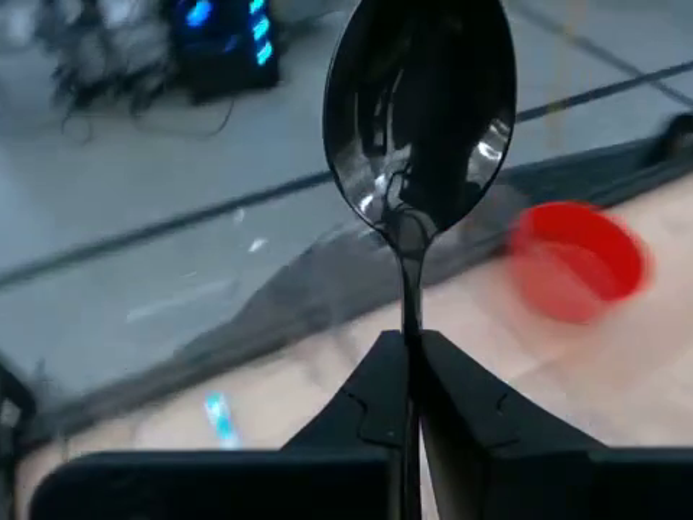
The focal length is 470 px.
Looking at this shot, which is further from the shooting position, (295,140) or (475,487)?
(295,140)

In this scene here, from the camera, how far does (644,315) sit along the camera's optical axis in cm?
41.2

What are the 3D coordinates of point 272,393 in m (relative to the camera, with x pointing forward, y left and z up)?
(0.364, 0.058, -0.104)

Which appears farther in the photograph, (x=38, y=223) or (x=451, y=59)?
(x=38, y=223)

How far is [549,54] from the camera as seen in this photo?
8.149ft

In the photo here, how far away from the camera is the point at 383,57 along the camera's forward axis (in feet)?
0.317

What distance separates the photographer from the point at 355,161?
0.329ft

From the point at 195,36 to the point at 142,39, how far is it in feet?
1.336

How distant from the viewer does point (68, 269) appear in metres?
1.542

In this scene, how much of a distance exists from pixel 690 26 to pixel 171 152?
9.930 ft

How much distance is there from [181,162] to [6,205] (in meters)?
0.631

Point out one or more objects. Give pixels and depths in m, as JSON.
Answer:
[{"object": "metal spoon", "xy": [423, 101], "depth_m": 0.099}]

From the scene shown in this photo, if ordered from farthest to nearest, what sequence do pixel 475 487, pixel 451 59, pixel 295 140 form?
pixel 295 140 > pixel 451 59 > pixel 475 487

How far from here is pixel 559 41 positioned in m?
2.592

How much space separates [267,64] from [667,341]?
2157mm

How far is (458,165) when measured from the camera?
10.1cm

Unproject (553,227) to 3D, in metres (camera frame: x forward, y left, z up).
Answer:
(0.447, -0.201, 0.031)

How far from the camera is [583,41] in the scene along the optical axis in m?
2.593
